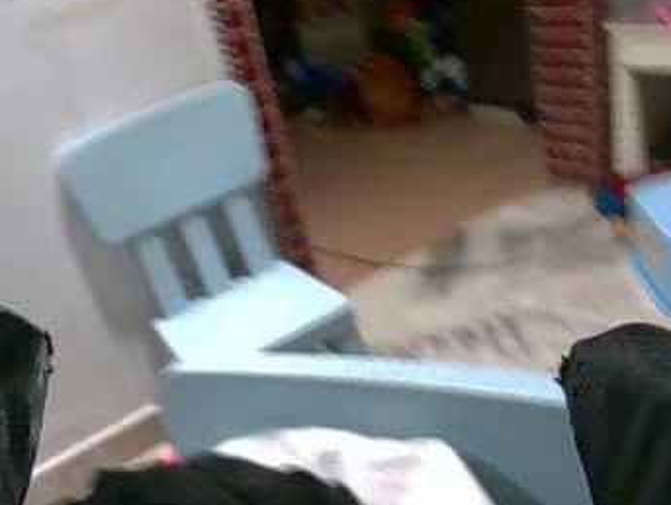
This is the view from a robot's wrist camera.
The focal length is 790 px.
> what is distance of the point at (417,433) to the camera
Around 48.1 cm.
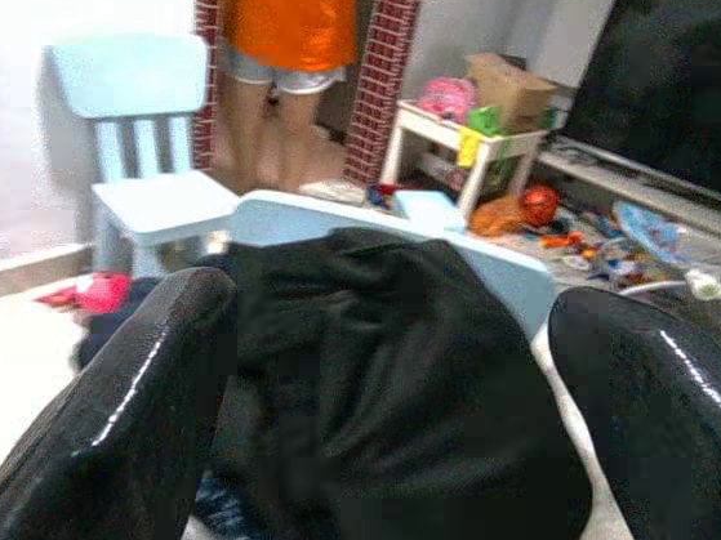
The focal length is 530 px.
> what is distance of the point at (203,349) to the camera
Around 7.9 cm.
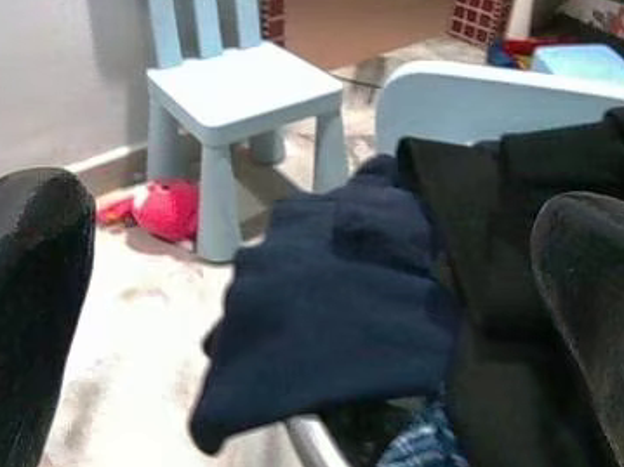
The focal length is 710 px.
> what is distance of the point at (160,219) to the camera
Around 133.8 cm.
